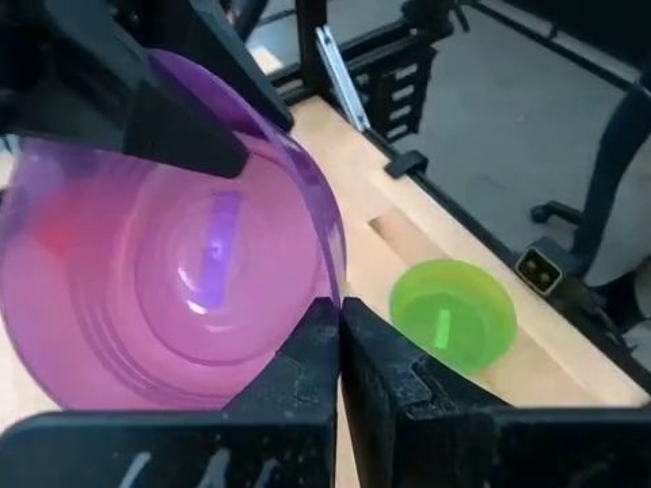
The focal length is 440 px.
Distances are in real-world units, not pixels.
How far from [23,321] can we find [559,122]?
77.62 inches

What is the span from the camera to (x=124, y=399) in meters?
0.142

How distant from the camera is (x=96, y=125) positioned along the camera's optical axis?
12.8 cm

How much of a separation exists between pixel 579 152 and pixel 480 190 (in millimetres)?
447

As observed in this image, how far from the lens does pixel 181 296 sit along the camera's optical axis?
6.01 inches

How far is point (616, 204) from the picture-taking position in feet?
2.489

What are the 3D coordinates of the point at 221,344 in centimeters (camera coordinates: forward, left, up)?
(14.9, 3.6, -3.5)

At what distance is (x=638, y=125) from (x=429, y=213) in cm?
39.8

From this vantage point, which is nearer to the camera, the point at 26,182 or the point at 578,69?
the point at 26,182

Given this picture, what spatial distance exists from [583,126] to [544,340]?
1594 mm

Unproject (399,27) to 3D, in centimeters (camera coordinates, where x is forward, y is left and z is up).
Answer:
(75.2, -12.4, 36.6)

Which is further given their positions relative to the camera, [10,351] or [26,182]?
[10,351]

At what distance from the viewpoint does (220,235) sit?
0.493ft

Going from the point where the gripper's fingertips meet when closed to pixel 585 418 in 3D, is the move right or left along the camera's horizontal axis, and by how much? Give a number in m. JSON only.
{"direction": "right", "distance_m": 0.017}

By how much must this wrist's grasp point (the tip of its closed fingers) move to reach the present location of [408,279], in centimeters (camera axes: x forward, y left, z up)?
(36.8, -8.5, -1.9)

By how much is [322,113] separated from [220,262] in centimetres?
54.6

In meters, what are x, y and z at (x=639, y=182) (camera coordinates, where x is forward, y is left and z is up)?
(0.712, -0.490, 0.097)

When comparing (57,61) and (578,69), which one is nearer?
(57,61)

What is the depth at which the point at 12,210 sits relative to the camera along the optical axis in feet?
0.444

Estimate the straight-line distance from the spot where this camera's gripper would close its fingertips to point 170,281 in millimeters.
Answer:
74

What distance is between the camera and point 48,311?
0.140 meters

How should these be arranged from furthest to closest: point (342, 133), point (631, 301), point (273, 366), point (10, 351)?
point (631, 301) → point (342, 133) → point (10, 351) → point (273, 366)

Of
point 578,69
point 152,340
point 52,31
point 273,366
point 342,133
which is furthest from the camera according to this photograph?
point 578,69

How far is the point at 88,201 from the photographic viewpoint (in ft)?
0.484

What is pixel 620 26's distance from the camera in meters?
1.812

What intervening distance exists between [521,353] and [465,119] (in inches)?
58.21

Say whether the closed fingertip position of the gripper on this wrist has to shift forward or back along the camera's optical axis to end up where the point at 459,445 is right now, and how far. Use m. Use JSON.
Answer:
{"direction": "back", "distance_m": 0.065}
